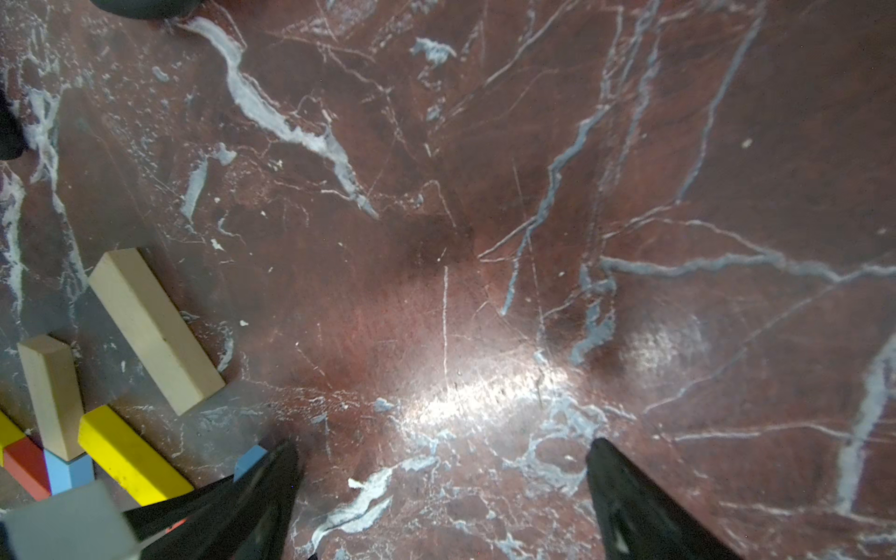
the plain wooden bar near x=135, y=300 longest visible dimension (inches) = 3.5
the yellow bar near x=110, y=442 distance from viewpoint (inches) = 8.5
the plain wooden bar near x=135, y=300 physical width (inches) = 1.3
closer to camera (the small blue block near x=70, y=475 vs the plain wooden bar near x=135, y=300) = plain wooden bar
